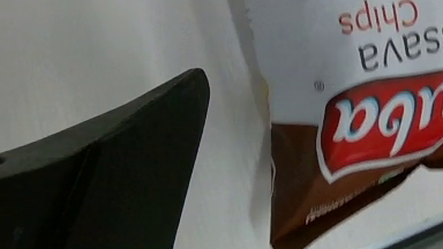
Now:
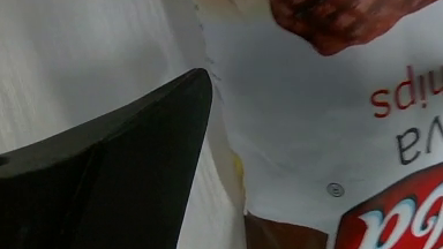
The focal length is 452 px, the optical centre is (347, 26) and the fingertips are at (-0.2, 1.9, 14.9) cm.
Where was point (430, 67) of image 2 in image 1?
[382, 2]
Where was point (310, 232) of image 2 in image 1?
[308, 128]
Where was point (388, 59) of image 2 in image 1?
out of view
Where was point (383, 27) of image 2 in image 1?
out of view
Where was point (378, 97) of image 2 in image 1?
[344, 19]
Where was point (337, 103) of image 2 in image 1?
[317, 21]
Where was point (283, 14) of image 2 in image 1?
out of view
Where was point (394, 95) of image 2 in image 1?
[355, 19]
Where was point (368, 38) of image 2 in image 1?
out of view
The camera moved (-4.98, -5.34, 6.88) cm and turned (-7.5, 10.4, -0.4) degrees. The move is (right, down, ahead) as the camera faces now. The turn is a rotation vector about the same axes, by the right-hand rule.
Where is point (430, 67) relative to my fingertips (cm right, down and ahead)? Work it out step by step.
In image 1: (382, 2)
Lens distortion: small
With the camera's turn undone = (382, 2) rotated by (7.5, -10.4, 0.4) degrees = (300, -58)
Parallax in x = 300 - 430 = -130 px
Pixels from centre = 300 - 347 = -47 px
Depth = (focal length × move right - pixels from centre × move ahead) / parallax = (452 × (-4.98) - (-47) × 6.88) / (-130) = (-2250.96 - (-323.36)) / (-130) = -1927.6 / (-130) = 14.8 cm
Right of the camera = (x - centre x) × depth / focal length = (430 - 347) × 14.8 / 452 = 2.7 cm
Down from the camera = (y - centre y) × depth / focal length = (67 - 26) × 14.8 / 452 = 1.3 cm
From the fingertips = (right, down, depth) - fingertips = (2.7, 1.3, 14.8) - (-0.2, 1.9, 14.9) = (2.9, -0.6, -0.1) cm
Between the fingers? maybe
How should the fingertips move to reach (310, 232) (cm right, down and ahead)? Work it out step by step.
In image 1: (308, 128)
Lens distortion: small
With the camera's turn undone = (308, 128) rotated by (7.5, -10.4, 0.4) degrees = (224, 69)
Parallax in y = 69 - 232 = -163 px
Pixels from centre = 69 - 26 = 43 px
Depth = (focal length × move down - pixels from centre × move ahead) / parallax = (452 × (-5.34) - 43 × 6.88) / (-163) = (-2413.68 - 295.84) / (-163) = -2709.52 / (-163) = 16.6 cm
Right of the camera = (x - centre x) × depth / focal length = (310 - 347) × 16.6 / 452 = -1.4 cm
Down from the camera = (y - centre y) × depth / focal length = (232 - 26) × 16.6 / 452 = 7.6 cm
From the fingertips = (right, down, depth) - fingertips = (-1.4, 7.6, 16.6) - (-0.2, 1.9, 14.9) = (-1.2, 5.7, 1.7) cm
Between the fingers? no
